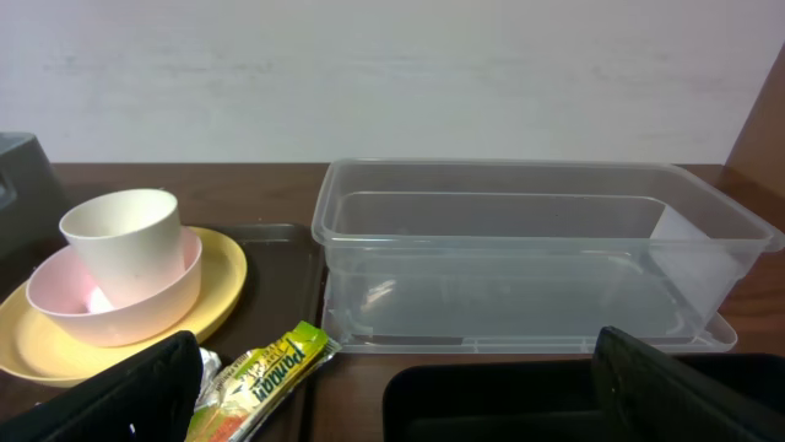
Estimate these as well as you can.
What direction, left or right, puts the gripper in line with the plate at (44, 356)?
left
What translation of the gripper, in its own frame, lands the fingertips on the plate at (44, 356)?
left by 24.9 cm, down by 13.7 cm, forward by 14.4 cm
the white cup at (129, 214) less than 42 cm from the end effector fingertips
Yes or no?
yes
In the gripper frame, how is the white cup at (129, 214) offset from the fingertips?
left by 20.7 cm, down by 5.5 cm, forward by 21.3 cm
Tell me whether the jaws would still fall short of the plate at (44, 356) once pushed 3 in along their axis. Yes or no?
yes
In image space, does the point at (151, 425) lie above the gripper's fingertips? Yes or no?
no
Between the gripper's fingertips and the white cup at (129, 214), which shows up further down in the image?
the gripper's fingertips
